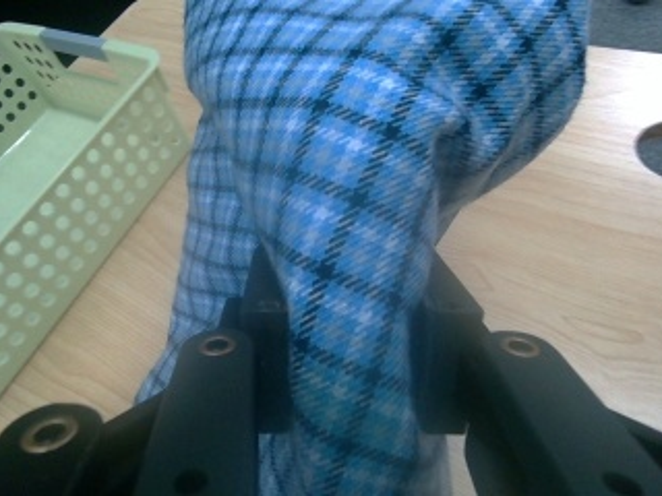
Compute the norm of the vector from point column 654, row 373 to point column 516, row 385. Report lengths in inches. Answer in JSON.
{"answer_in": 8.5}

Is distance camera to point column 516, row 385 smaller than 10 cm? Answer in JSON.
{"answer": true}

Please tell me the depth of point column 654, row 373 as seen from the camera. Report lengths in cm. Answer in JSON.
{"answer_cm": 22.9}

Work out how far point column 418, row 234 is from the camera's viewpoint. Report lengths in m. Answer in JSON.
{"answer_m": 0.073}

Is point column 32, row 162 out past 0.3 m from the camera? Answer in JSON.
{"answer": true}

